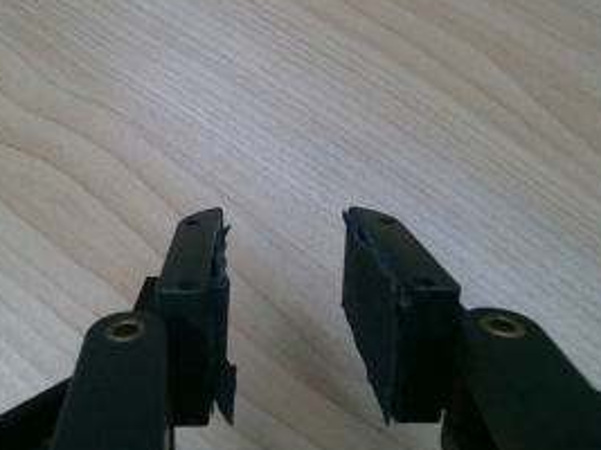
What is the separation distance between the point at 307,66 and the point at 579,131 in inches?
3.50

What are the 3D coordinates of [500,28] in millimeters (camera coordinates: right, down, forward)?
(69, -69, 178)

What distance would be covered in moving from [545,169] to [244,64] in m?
0.102

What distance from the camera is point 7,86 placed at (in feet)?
0.525

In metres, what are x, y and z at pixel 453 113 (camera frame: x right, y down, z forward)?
(0.049, -0.036, 0.164)

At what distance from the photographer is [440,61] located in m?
0.172

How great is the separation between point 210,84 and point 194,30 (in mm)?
25

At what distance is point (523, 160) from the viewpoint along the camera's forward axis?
15.9 centimetres

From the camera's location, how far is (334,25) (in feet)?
0.575

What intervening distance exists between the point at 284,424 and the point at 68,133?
0.369 feet

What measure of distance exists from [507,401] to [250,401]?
0.083 m

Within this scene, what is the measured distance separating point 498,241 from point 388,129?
0.156 ft

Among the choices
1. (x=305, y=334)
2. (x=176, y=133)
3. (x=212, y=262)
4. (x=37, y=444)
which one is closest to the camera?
(x=37, y=444)

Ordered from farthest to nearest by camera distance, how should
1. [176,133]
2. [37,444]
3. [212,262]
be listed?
1. [176,133]
2. [212,262]
3. [37,444]

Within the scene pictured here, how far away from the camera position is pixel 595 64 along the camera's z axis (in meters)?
0.174

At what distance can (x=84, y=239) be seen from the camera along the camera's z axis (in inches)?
5.57

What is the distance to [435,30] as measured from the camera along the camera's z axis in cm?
17.7

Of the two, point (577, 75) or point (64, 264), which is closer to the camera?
point (64, 264)

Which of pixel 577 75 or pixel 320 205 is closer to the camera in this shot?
pixel 320 205

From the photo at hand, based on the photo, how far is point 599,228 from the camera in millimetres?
152

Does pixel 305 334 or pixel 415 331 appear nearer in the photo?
pixel 415 331

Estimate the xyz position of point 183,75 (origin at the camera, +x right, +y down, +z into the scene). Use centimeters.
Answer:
(-4.1, -5.2, 16.5)

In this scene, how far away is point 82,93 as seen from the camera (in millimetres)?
160
